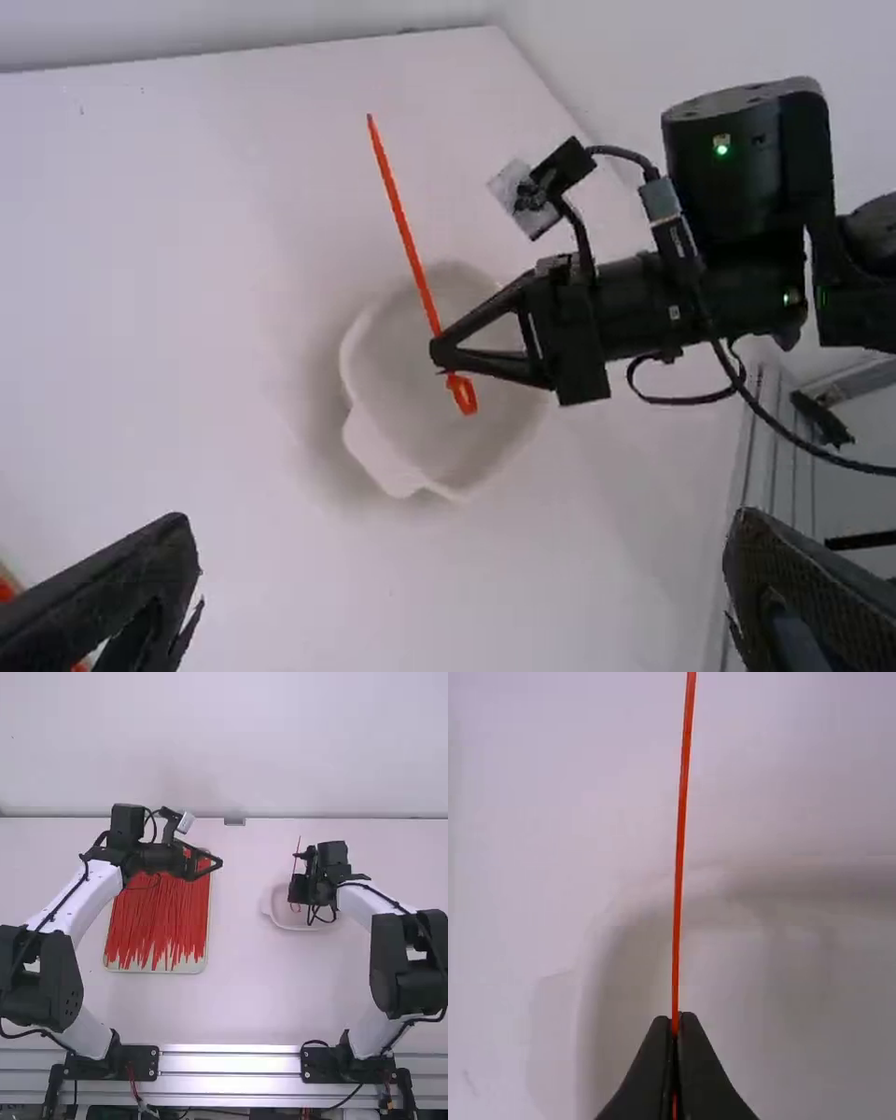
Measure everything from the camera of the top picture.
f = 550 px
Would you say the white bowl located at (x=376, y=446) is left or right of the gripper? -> Left, I think.
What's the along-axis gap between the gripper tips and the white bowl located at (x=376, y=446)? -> That'd be 19.4 centimeters.
